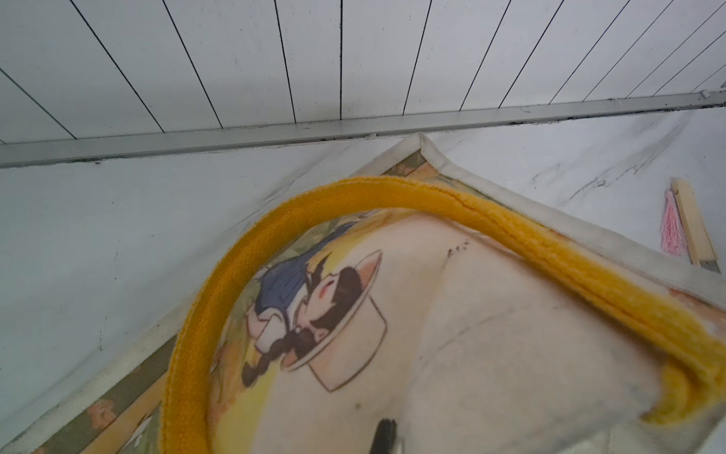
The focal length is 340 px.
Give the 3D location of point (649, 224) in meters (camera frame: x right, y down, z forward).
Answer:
(0.349, -0.003, 0.378)

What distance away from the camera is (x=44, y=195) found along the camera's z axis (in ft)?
1.109

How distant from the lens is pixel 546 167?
1.288ft

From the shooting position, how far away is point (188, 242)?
33.2 cm

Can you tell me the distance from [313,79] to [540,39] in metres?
0.240

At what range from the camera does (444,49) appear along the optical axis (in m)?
0.341

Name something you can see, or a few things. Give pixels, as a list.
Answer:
- tote bag (501, 358)

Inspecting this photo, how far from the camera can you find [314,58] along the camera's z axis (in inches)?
13.01

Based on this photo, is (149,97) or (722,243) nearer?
(149,97)

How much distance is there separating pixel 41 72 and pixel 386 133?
0.988 feet

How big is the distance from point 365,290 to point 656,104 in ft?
1.872

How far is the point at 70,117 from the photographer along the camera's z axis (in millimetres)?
351

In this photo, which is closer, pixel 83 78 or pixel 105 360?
pixel 105 360

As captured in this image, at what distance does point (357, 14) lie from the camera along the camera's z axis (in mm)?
297

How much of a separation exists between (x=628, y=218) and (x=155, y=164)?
0.521 meters

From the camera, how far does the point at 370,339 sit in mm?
127

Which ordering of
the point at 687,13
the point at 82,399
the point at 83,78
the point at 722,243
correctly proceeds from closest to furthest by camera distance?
the point at 82,399
the point at 83,78
the point at 687,13
the point at 722,243

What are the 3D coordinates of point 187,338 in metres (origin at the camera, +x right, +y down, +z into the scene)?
(-0.083, 0.051, 0.172)
